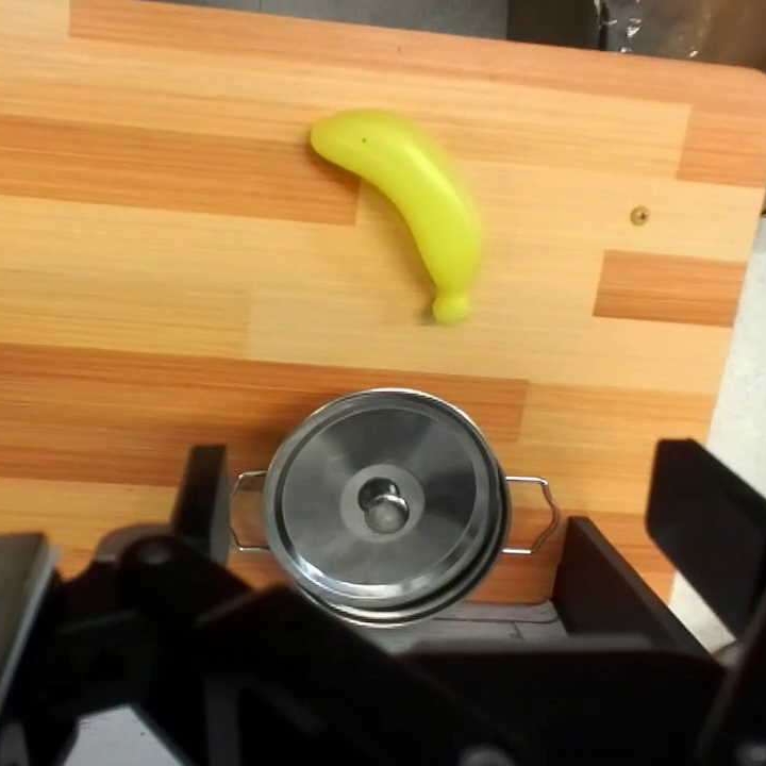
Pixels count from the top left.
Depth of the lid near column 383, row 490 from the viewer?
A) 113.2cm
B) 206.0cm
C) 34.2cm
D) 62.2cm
C) 34.2cm
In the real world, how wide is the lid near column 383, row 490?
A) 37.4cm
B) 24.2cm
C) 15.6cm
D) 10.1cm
D) 10.1cm
